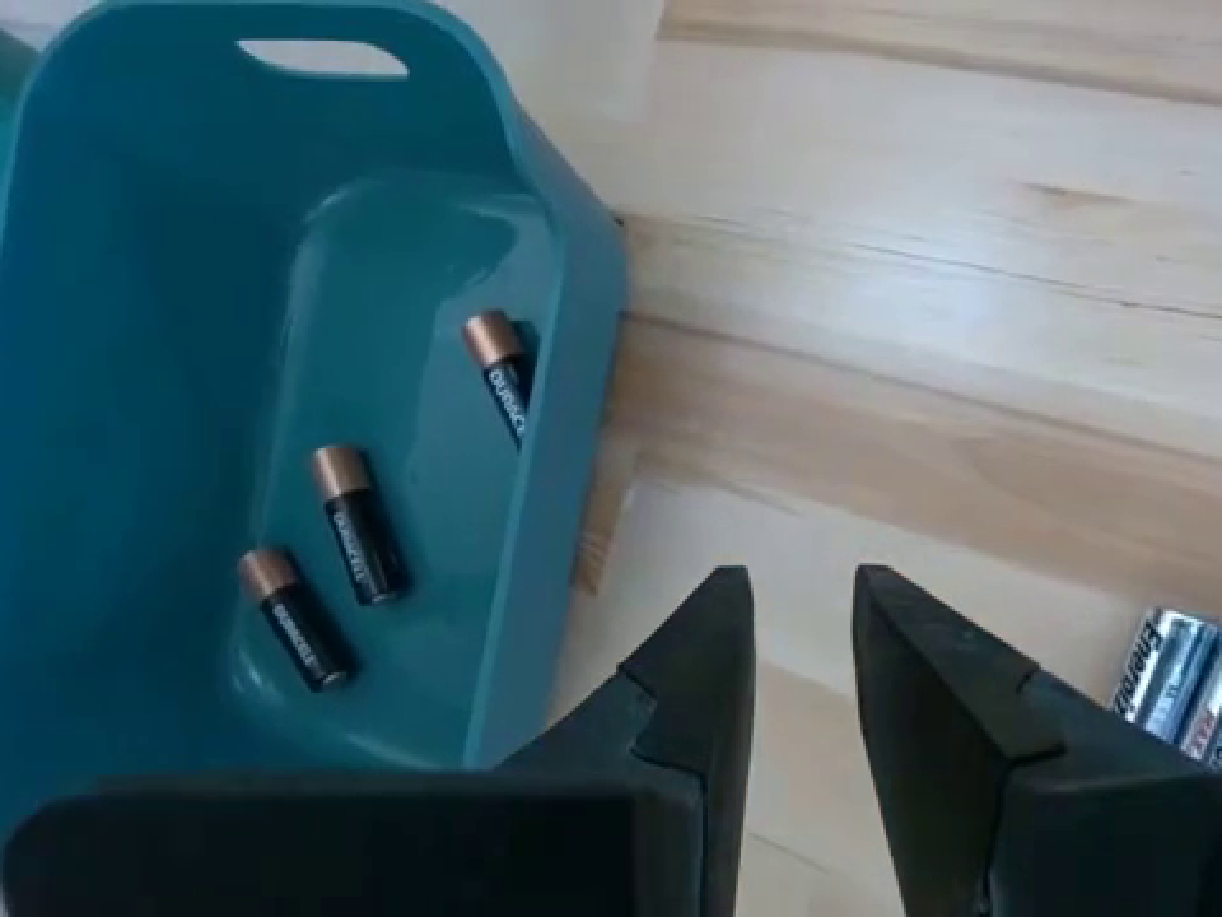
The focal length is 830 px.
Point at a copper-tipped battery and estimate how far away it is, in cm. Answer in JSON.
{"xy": [276, 584], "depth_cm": 25.4}
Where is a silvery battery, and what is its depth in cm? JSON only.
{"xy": [1174, 640], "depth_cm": 17.5}
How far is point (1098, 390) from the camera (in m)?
0.19
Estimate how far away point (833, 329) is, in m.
0.21
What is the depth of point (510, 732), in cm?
20.2
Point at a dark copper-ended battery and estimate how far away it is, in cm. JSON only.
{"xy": [355, 510], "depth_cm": 24.6}
